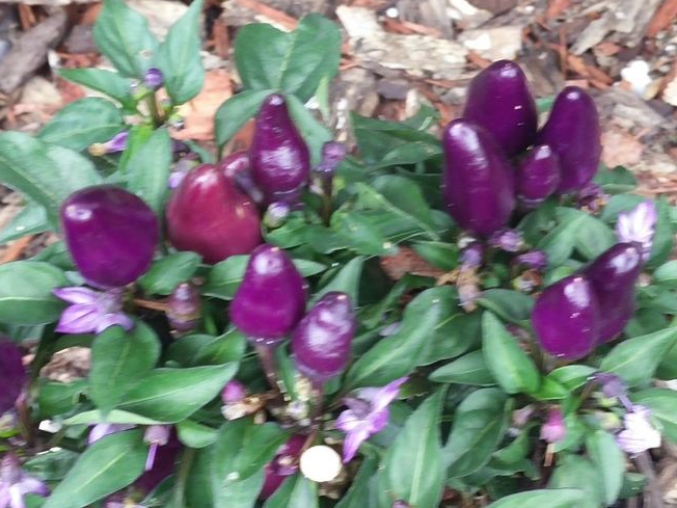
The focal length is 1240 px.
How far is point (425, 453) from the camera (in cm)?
25.0
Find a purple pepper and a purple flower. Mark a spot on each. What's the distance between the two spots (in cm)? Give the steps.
Purple pepper: pixel (476, 179), depth: about 25.9 cm
Purple flower: pixel (366, 415), depth: about 25.0 cm
Difference across the image: about 5.4 cm
Depth difference = 25.9 - 25.0 = 0.9 cm
Total distance = sqrt(difference across the image^2 + depth difference^2) = sqrt(5.4^2 + 0.9^2) = 5.5 cm
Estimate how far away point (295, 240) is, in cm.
27.0
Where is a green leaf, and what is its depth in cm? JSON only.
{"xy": [415, 462], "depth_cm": 25.0}
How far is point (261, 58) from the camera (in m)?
0.310
